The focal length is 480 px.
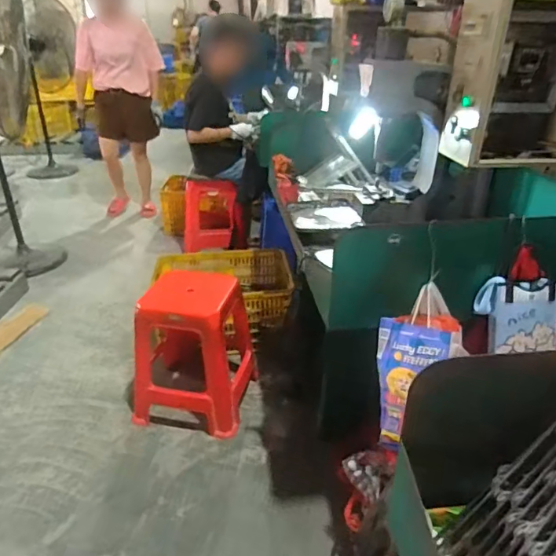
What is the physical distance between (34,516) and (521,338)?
1.353 meters

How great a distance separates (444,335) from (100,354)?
1543 millimetres

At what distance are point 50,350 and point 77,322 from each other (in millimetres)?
205

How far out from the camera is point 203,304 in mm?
1594

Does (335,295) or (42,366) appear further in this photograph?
(42,366)

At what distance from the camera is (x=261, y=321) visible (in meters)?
1.984

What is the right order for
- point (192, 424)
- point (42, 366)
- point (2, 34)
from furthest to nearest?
1. point (2, 34)
2. point (42, 366)
3. point (192, 424)

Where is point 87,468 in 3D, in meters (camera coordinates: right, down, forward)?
(-0.599, 0.599, 1.508)

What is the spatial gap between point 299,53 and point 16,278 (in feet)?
6.223

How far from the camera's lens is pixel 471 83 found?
1.214m

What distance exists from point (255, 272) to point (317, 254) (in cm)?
98.7

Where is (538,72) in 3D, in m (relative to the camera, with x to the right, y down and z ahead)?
(0.732, -0.577, 1.347)

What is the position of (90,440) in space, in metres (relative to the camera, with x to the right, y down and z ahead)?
(-0.631, 0.549, 1.615)

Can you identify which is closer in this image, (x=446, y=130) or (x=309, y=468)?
(x=446, y=130)

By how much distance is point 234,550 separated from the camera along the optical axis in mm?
1240

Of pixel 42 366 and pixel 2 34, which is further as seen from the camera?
pixel 2 34

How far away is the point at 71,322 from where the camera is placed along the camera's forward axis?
2.223 m

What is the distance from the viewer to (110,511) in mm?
1375

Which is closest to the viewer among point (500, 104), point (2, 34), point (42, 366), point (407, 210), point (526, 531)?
point (526, 531)

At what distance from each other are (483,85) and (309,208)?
0.606 metres

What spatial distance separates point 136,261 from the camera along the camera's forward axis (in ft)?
9.272

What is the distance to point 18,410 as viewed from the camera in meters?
1.768

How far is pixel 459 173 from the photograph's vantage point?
62.39 inches
